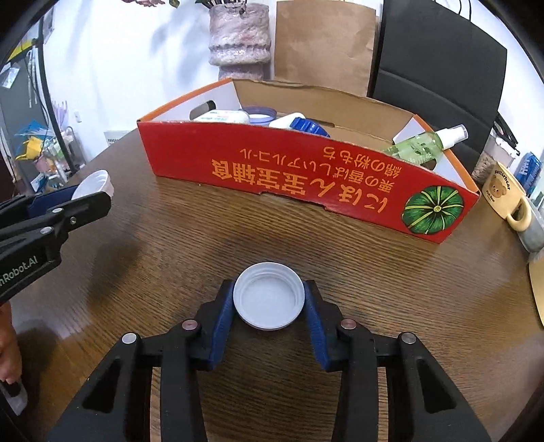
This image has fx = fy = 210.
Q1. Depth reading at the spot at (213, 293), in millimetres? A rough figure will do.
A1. ~127 mm

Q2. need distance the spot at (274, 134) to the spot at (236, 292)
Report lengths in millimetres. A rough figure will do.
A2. ~105 mm

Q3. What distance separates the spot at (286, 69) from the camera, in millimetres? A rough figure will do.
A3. ~336 mm

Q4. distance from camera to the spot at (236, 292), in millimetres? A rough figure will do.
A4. ~110 mm

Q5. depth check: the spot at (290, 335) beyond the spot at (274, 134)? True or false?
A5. false

